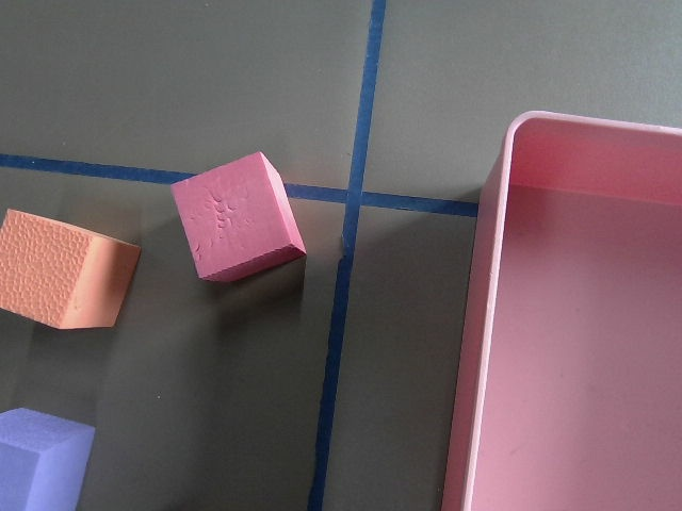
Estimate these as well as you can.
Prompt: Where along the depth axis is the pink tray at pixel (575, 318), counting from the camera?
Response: 33.2 cm

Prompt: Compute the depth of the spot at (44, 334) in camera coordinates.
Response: 36.0 cm

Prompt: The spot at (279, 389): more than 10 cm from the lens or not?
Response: yes

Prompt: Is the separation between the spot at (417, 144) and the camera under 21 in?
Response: yes

